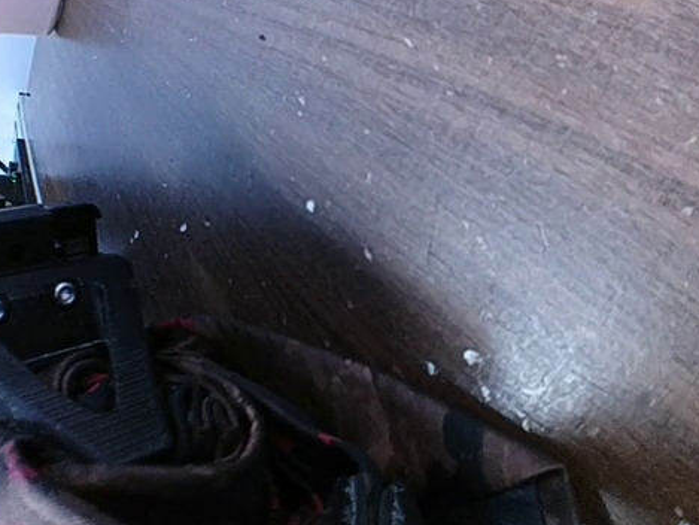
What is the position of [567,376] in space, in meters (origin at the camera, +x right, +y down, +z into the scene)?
(0.036, 0.020, 0.079)

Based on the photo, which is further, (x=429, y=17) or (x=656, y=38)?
(x=429, y=17)

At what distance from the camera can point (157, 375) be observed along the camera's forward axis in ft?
0.349

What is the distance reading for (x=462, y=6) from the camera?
0.087 metres

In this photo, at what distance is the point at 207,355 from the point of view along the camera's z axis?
127 mm

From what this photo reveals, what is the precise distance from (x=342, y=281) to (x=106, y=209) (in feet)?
0.602

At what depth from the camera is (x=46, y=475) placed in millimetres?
72

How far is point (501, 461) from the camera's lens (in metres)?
0.084

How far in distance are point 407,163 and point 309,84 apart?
0.039 m

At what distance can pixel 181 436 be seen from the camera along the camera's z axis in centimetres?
9.3

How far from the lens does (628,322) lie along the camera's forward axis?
70mm

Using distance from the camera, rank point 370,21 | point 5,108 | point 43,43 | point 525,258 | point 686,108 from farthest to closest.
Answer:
point 5,108 > point 43,43 > point 370,21 > point 525,258 > point 686,108

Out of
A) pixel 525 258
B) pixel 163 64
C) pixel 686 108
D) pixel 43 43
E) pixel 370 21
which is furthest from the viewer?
pixel 43 43

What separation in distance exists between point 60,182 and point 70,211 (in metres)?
0.235

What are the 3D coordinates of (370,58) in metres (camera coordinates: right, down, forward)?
(0.004, -0.045, 0.106)

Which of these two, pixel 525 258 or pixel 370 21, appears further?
pixel 370 21

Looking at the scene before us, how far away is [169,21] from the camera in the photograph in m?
0.184

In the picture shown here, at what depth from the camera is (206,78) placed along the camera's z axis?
0.526 feet

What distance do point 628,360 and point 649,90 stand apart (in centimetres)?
4.2

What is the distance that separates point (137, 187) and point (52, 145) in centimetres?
22.5

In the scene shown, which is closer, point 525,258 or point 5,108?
point 525,258

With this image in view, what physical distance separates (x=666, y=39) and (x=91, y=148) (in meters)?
0.291

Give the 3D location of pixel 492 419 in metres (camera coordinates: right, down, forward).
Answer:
(0.027, 0.030, 0.090)
